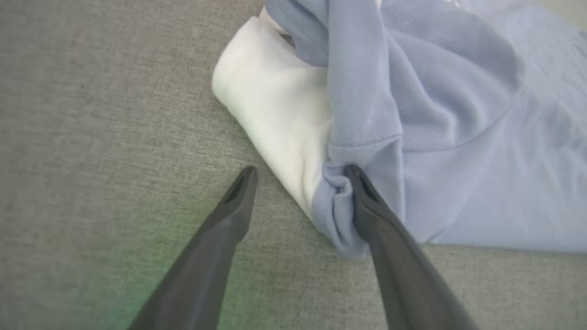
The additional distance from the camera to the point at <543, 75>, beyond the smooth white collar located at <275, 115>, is 7.0 centimetres.
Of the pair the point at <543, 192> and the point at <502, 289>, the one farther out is the point at <543, 192>.
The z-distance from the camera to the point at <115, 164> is 8.9 centimetres.
